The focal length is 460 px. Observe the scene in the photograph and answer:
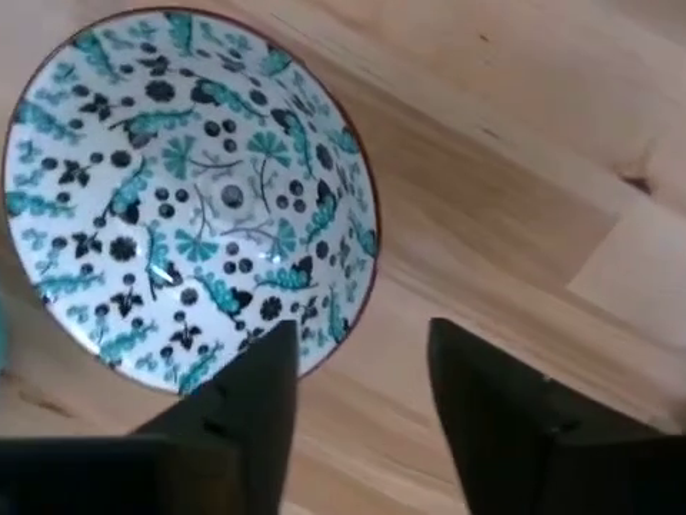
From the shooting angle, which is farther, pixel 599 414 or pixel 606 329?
pixel 606 329

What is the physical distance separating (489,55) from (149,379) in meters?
0.167

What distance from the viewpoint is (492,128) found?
177 millimetres

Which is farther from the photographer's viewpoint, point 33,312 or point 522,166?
point 33,312

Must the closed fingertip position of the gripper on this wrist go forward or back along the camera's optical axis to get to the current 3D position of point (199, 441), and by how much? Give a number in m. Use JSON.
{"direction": "back", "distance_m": 0.055}

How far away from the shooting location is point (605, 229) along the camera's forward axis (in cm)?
18.5

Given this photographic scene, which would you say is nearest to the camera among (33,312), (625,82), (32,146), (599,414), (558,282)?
(599,414)

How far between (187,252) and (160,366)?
4.4 centimetres

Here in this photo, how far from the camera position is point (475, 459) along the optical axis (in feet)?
0.263

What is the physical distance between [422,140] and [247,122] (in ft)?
0.219

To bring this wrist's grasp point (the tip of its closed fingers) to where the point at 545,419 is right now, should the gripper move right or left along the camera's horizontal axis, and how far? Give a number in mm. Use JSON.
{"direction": "right", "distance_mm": 21}

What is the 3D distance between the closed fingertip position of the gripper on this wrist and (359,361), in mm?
105

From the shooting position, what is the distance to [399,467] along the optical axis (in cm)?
22.6

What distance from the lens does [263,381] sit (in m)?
0.072

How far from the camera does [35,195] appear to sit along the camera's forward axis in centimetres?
14.2

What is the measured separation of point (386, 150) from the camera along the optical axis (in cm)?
18.3

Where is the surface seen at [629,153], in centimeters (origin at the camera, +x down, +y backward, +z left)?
(-3.9, -17.6, -10.6)

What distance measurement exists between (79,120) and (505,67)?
0.483ft

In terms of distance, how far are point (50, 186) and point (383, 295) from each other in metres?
0.131

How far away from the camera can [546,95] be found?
17.3 centimetres

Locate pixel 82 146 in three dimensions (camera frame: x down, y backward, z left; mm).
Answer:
(-36, -147, 85)

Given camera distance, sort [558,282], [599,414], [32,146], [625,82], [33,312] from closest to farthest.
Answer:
[599,414], [32,146], [625,82], [558,282], [33,312]

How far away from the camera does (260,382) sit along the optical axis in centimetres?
7.2

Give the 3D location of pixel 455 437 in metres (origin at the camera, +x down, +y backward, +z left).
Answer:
(0.034, -0.089, -0.021)

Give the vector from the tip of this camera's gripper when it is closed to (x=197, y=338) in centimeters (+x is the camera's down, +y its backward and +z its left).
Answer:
(1.1, -6.0, 6.0)

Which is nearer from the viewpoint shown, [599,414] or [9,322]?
[599,414]

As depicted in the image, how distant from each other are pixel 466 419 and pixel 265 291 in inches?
4.31
